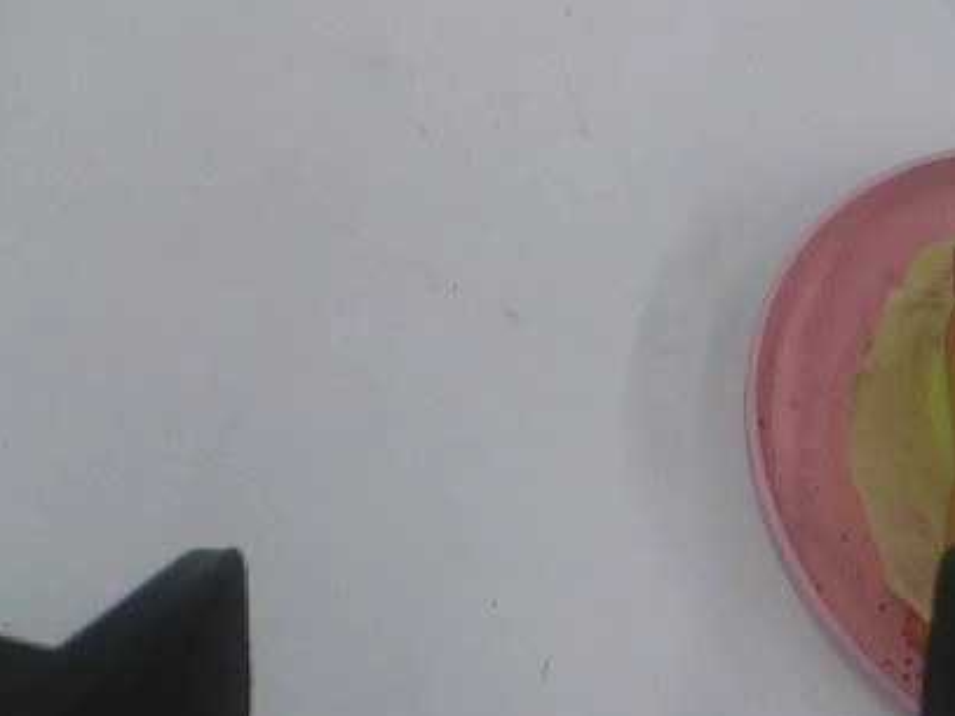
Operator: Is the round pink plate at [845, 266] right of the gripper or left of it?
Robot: right
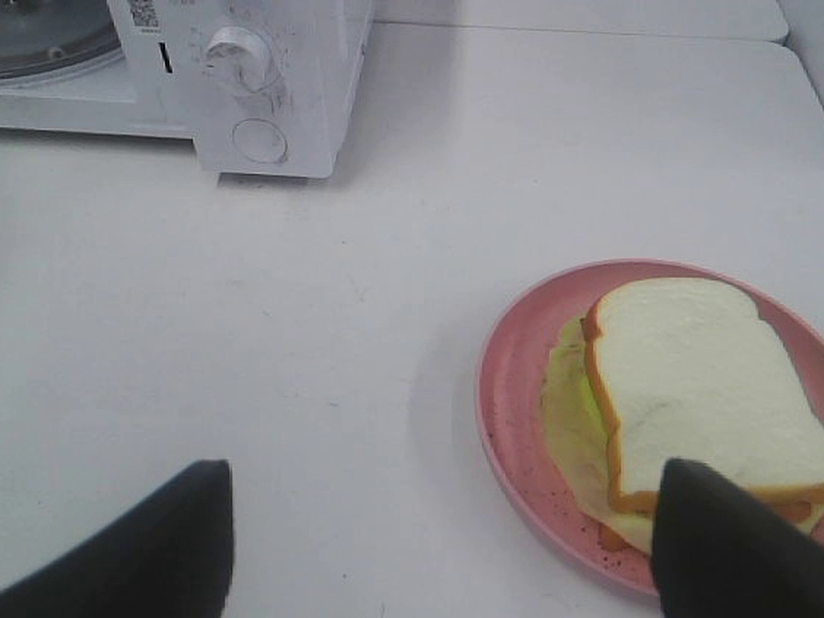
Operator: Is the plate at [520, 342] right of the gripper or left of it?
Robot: right
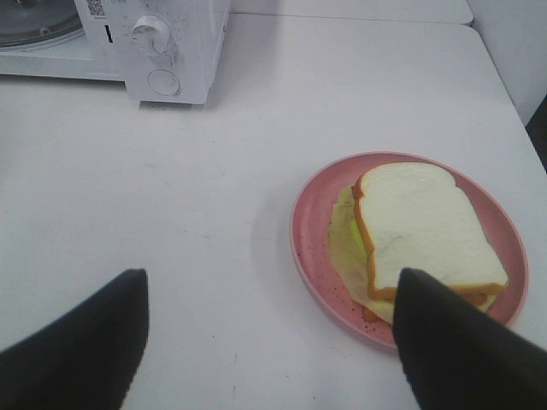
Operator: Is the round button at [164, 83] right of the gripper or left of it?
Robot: left
